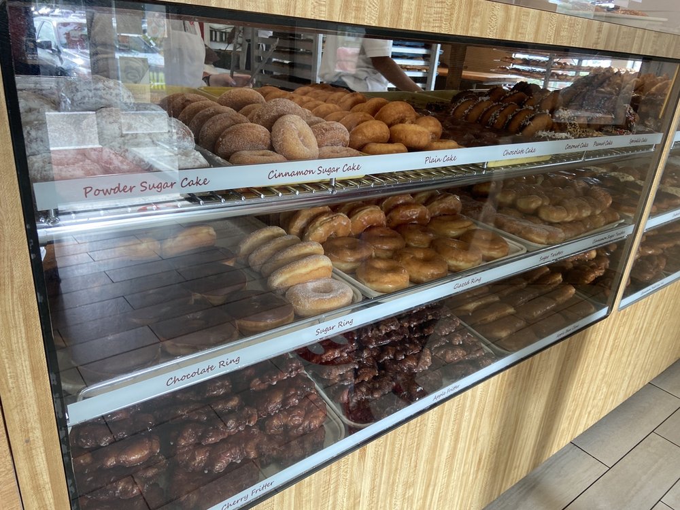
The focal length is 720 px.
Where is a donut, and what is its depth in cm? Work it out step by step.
Position in the image: (319, 296)
Opposite edges: (287, 300), (352, 292)
Size in pixels = sqrt((352 - 287)^2 + (300 - 292)^2) = 65 px
True size: about 9.3 cm
Depth = focal length * true size / size in pixels = 720 * 9.3 / 65 = 103.0 cm
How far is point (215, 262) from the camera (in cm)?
104.6
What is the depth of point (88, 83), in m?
0.753
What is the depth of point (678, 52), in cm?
125.1
